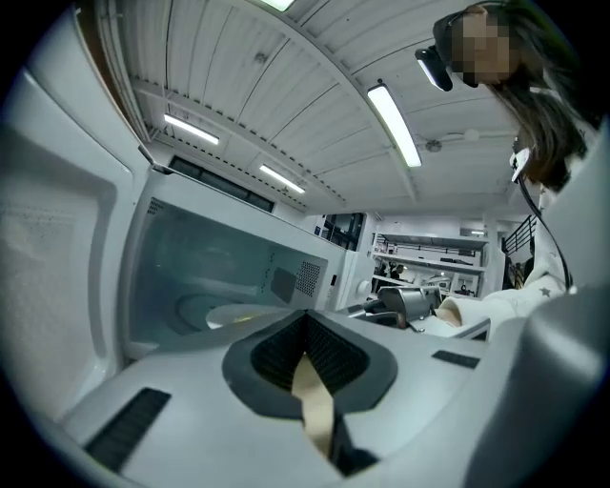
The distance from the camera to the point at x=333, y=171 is 3.01 m.
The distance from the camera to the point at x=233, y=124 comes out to 2.11 m.
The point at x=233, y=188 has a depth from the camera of 4.30 m.
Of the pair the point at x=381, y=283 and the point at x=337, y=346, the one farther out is the point at x=381, y=283.
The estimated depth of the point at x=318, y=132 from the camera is 2.04 m.
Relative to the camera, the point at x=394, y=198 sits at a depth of 3.17 m.
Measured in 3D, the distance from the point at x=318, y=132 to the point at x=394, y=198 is 2.39 m.
